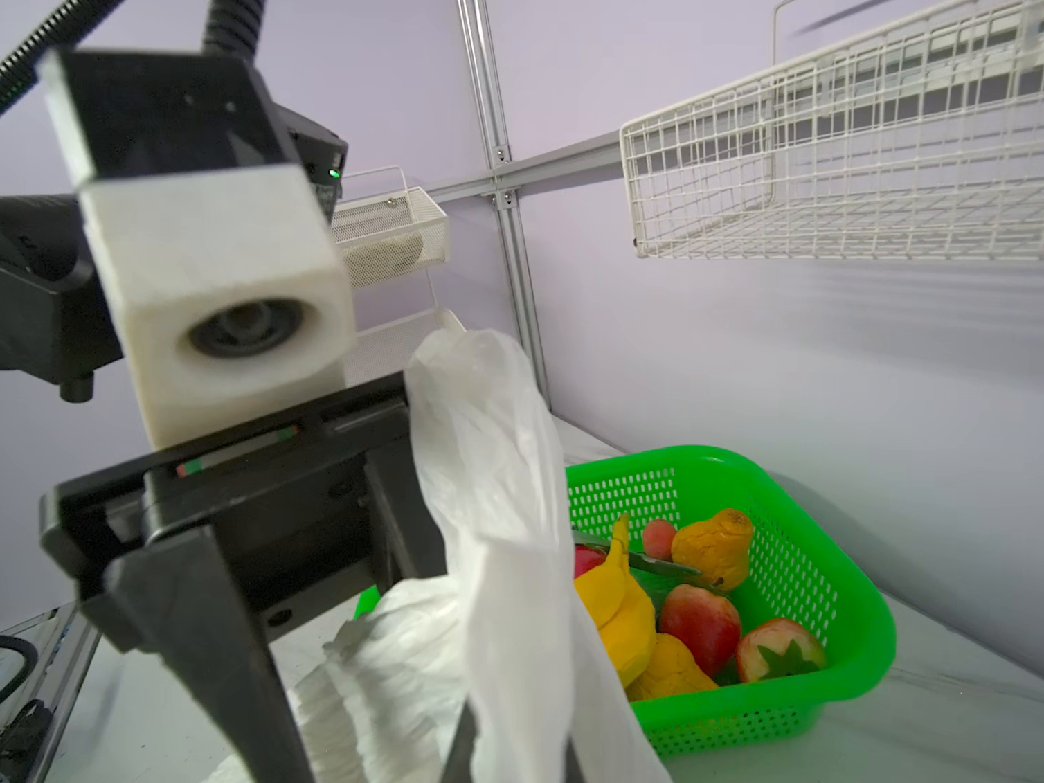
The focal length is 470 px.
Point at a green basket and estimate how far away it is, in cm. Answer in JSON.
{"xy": [806, 583], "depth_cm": 35.3}
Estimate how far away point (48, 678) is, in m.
0.54
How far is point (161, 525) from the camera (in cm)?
10.2
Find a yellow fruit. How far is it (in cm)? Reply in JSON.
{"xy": [709, 546], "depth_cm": 41.4}
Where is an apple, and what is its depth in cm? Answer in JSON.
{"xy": [700, 618], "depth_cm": 36.7}
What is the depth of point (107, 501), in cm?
10.9
